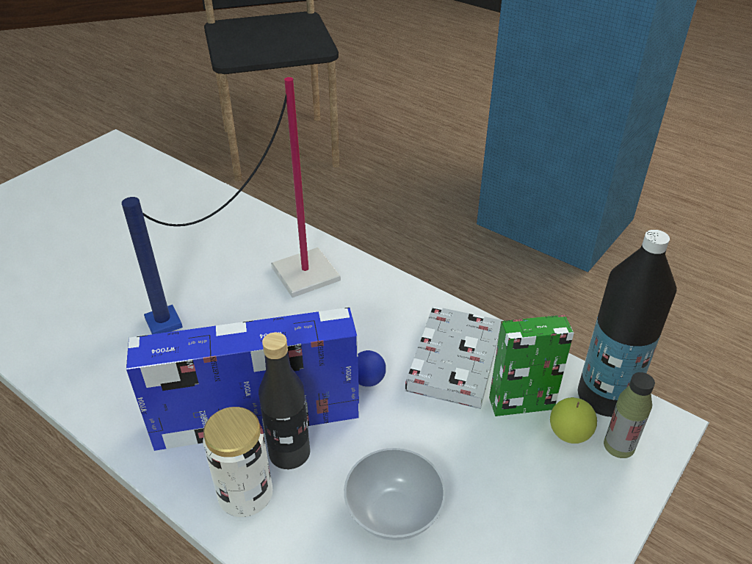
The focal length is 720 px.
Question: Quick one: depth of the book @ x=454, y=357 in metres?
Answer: From where the picture was taken, the book @ x=454, y=357 is about 1.15 m away.

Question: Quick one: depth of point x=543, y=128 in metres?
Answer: From where the picture was taken, point x=543, y=128 is about 2.15 m away.

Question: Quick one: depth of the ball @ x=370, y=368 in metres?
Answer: From where the picture was taken, the ball @ x=370, y=368 is about 1.10 m away.

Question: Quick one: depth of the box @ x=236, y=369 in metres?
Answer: From where the picture was taken, the box @ x=236, y=369 is about 0.97 m away.

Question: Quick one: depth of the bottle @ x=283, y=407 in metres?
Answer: From where the picture was taken, the bottle @ x=283, y=407 is about 0.93 m away.

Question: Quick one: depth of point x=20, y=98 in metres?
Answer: From where the picture was taken, point x=20, y=98 is about 3.24 m away.

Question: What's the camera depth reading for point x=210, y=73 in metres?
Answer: Seen from the camera, point x=210, y=73 lies at a depth of 3.43 m.

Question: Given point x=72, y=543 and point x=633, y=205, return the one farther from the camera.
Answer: Measured from the camera, the farther of point x=72, y=543 and point x=633, y=205 is point x=633, y=205.

